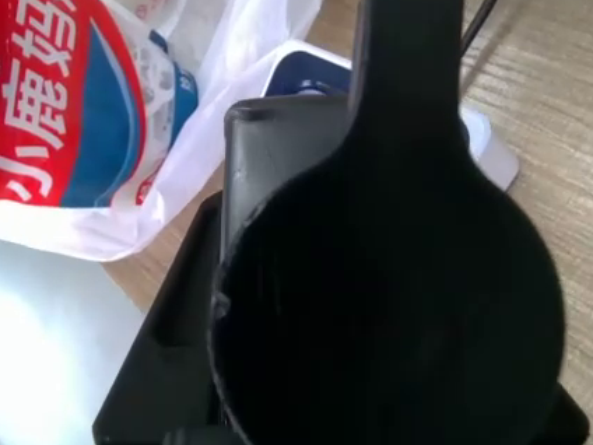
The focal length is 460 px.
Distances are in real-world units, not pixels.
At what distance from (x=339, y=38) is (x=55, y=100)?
14.7 cm

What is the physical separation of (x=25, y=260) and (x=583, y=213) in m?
1.863

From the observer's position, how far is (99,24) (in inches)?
9.66

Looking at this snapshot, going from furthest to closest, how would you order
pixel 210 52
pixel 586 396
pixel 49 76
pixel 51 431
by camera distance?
pixel 51 431
pixel 210 52
pixel 49 76
pixel 586 396

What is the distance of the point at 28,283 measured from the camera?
1623mm

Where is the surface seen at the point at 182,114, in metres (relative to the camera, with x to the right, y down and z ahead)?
(-0.071, -0.068, 0.283)

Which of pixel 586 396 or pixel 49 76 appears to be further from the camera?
pixel 49 76

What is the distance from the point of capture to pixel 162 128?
10.71 inches

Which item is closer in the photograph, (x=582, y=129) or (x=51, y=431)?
(x=582, y=129)

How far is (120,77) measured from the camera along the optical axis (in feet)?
0.829

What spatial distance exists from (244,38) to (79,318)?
4.844ft

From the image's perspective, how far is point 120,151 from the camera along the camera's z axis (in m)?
0.251

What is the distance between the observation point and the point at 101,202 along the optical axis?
25.8 cm

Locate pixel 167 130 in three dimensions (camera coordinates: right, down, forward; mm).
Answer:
(-79, -56, 274)

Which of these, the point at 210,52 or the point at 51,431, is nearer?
the point at 210,52

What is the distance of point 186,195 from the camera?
8.98 inches

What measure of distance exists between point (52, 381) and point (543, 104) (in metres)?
1.679

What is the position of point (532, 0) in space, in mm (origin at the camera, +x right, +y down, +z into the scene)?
(101, -96, 205)

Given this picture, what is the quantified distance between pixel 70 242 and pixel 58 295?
4.883ft

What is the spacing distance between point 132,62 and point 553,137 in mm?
218

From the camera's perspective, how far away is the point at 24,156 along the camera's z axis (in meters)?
0.215

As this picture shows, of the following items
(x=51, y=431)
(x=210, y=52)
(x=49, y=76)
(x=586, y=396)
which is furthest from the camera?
(x=51, y=431)

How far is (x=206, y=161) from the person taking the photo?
0.225 m
